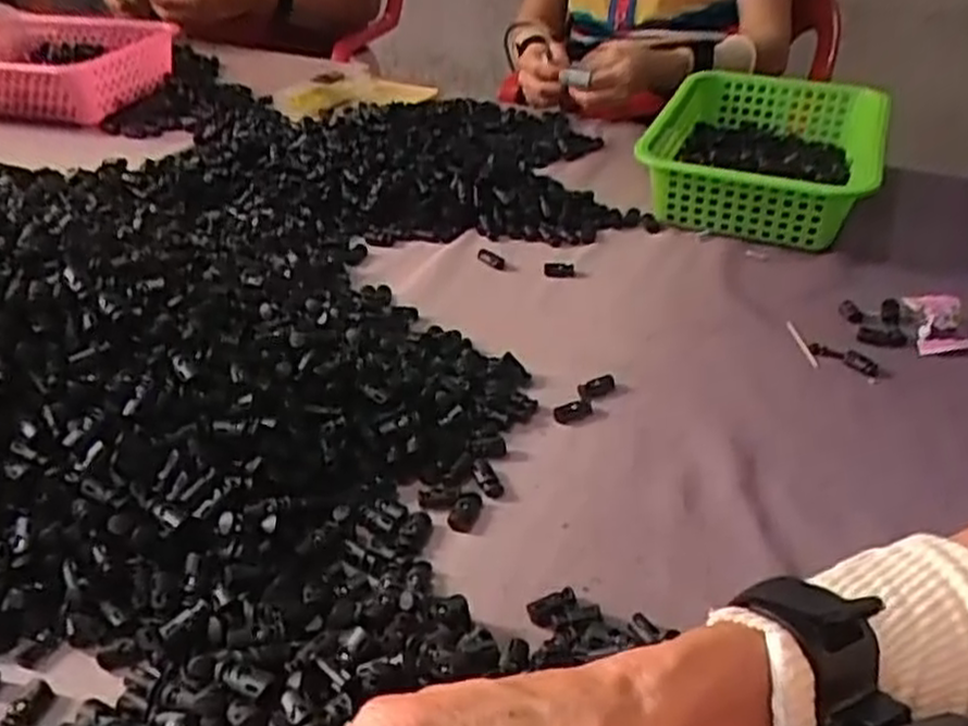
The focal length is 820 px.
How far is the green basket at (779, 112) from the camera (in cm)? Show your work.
Opposite edges: (633, 153), (885, 153)
Actual span ≈ 27.1 cm
Span in the image = 885 − 633 = 252 px
Distance = focal length × actual span ÷ span in the image = 820 × 27.1 ÷ 252 = 88.2 cm
